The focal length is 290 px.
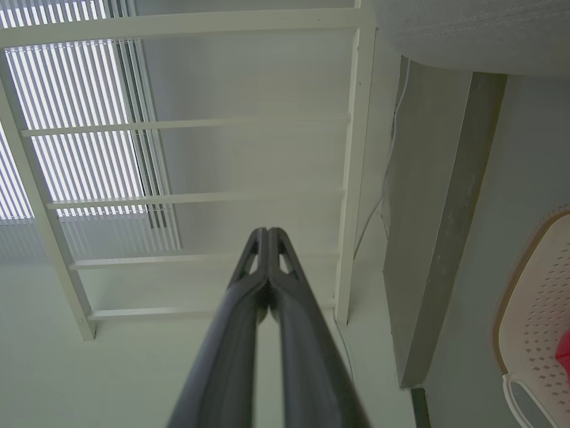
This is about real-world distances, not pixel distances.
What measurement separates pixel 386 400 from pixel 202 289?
0.689 meters

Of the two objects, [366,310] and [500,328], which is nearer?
[500,328]

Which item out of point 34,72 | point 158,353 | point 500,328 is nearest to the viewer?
point 500,328

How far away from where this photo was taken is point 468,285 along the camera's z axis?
2.397ft

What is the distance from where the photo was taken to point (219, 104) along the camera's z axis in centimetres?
91.8

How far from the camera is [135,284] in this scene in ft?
3.254

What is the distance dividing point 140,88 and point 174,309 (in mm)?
698

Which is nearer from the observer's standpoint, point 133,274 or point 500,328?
point 500,328

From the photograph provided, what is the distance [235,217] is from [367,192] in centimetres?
47.6

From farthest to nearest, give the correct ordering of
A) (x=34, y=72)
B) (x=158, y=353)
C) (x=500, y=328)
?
1. (x=158, y=353)
2. (x=34, y=72)
3. (x=500, y=328)

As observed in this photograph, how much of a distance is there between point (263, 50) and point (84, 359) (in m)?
1.172

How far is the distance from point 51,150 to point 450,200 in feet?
3.533

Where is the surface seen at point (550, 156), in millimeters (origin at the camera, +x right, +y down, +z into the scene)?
(442, -96, 505)

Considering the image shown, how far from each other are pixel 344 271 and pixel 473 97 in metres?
0.548

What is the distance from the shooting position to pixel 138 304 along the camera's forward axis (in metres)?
0.970

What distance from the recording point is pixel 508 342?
45.4 centimetres

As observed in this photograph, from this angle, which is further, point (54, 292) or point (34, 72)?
point (54, 292)

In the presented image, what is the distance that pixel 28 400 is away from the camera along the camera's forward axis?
33.47 inches

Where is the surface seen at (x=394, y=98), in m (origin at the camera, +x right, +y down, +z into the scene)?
(0.330, -0.349, 0.904)

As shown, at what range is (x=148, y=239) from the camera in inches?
39.61

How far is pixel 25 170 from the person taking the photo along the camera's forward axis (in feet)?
2.275

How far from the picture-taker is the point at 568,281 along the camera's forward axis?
1.365 ft

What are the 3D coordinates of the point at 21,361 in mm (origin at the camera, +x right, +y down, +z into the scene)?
(-916, 517, 898)
